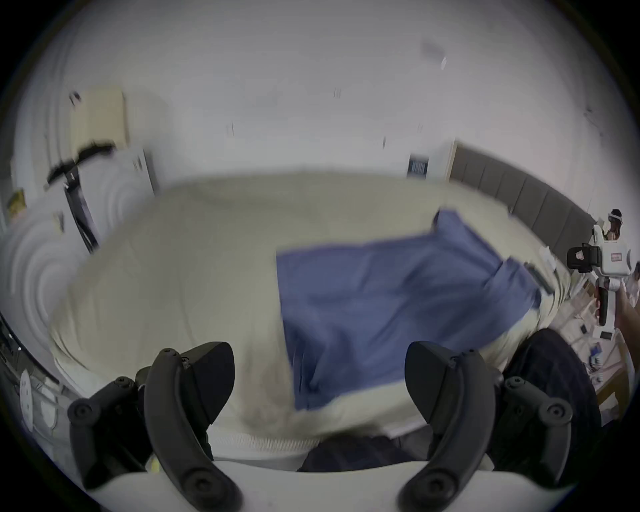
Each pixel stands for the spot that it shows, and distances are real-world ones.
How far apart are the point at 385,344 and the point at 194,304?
1.097ft

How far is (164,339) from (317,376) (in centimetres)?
26.2

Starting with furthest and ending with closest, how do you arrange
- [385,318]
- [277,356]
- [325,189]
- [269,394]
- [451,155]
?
[451,155]
[325,189]
[385,318]
[277,356]
[269,394]

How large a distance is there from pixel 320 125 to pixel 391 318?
1136mm

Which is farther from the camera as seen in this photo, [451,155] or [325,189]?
[451,155]

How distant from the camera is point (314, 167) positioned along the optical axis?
1.139 meters

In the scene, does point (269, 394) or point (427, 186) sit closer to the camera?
point (269, 394)

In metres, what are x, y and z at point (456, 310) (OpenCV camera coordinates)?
(0.256, 0.101, 0.287)

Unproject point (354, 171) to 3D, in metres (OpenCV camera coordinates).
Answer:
(0.206, -0.510, 1.045)

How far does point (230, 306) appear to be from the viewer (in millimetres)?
298

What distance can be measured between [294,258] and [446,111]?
154.7cm

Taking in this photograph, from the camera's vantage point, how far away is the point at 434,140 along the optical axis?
1.067 metres

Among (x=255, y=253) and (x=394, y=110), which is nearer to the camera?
(x=255, y=253)

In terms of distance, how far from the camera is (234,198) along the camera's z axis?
2.109ft

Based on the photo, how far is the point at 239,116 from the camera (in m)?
0.862

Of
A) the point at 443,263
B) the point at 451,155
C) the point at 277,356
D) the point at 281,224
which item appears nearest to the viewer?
the point at 277,356

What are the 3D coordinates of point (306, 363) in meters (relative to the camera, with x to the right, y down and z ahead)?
(-0.019, 0.144, 0.229)

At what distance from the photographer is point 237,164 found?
104.8 centimetres

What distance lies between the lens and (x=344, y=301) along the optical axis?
0.312m

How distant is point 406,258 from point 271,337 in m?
0.317

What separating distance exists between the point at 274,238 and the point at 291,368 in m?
0.304

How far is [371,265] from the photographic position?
1.226 ft

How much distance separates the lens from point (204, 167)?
1013 mm
